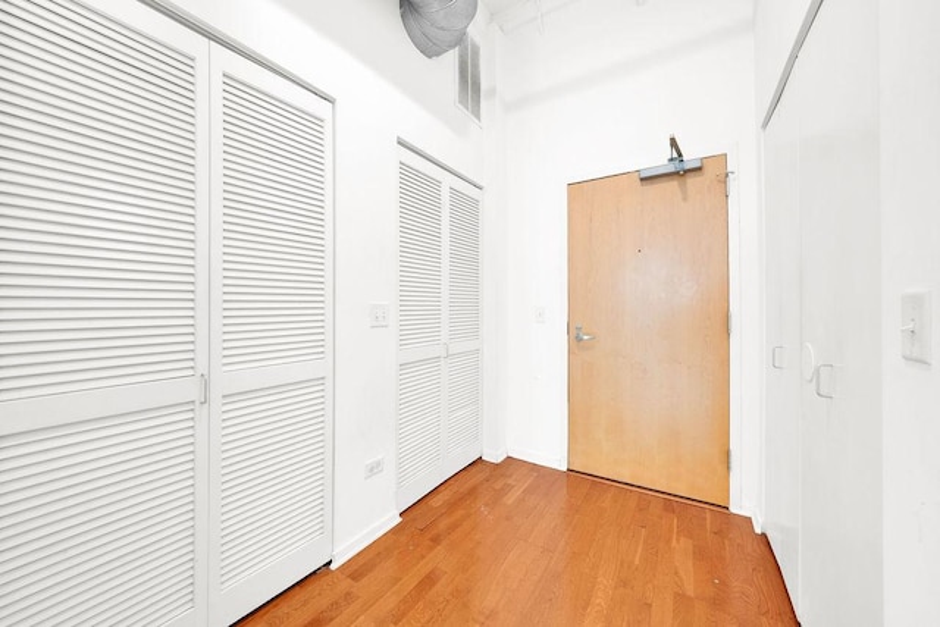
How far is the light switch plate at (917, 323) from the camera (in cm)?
61.5
